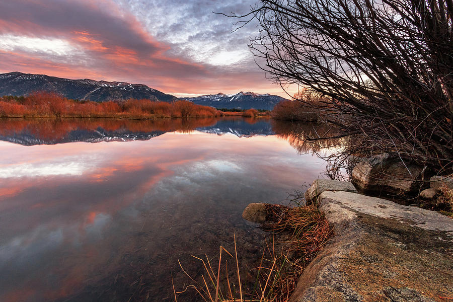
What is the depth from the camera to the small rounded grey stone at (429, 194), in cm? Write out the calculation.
Edges: (419, 193), (437, 193)
Physical size across the line of sight ~ 26.2 cm
Size in pixels = 437 - 419 = 18 px
Focal length ~ 180 px
Distance from the camera = focal length * physical size / size in pixels = 180 * 26.2 / 18 = 262.0 cm
